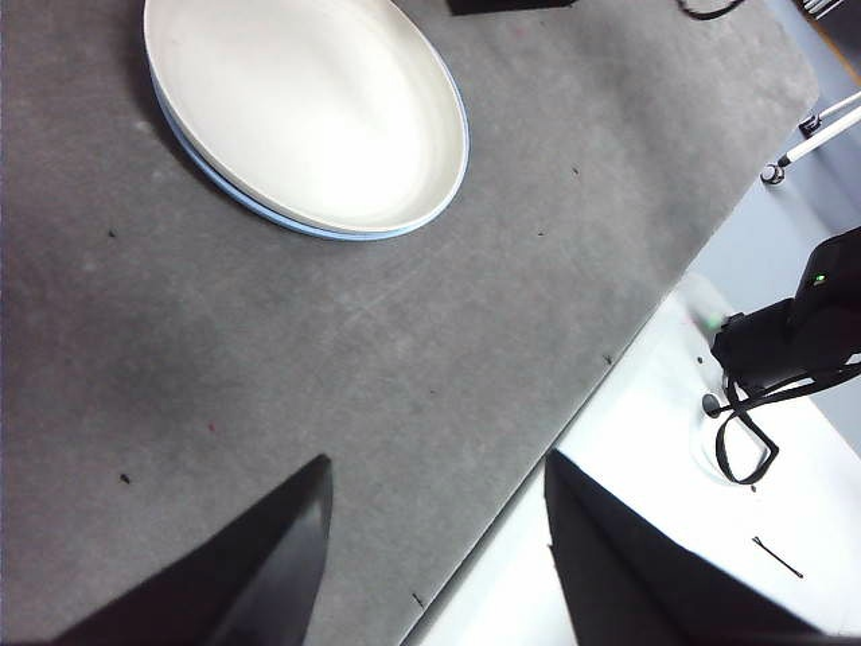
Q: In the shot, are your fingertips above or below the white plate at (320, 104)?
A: below
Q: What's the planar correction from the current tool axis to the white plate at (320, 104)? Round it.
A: left 0.08 m, up 0.07 m
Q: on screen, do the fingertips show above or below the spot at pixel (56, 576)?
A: above
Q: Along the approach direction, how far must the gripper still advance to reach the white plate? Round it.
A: 0.32 m
